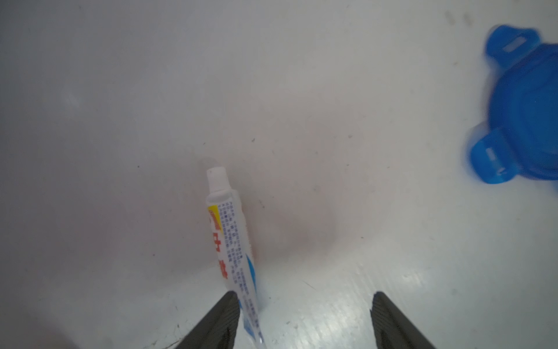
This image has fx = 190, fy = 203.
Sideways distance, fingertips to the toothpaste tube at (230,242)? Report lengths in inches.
The lateral move that lines the hand up with the toothpaste tube at (230,242) is 1.5 in to the left.
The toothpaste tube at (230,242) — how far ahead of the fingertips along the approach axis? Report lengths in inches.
In the gripper's forward direction, the gap from the tips to the toothpaste tube at (230,242) measures 0.9 in.
